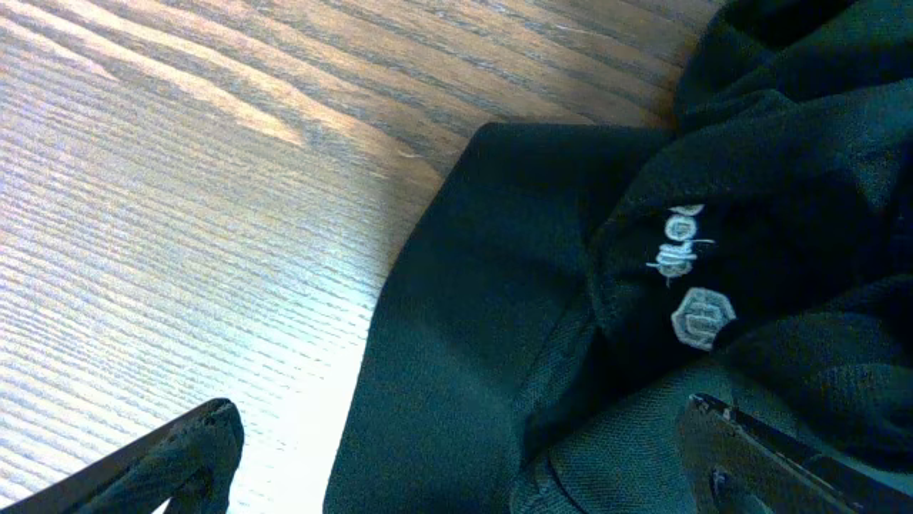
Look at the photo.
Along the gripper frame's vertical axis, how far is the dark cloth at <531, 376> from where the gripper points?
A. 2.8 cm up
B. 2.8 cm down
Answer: B. 2.8 cm down
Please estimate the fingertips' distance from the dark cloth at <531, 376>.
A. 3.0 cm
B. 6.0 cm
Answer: B. 6.0 cm
